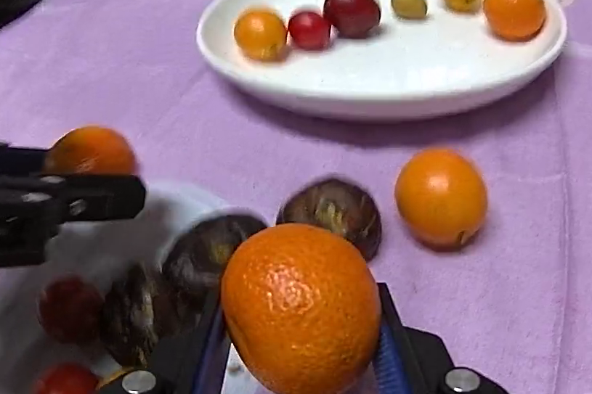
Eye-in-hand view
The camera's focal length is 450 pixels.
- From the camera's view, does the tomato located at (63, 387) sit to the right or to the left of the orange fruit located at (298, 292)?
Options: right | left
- left
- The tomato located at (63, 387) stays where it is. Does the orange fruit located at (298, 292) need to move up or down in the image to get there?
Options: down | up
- down
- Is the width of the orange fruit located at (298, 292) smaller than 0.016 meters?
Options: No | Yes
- No
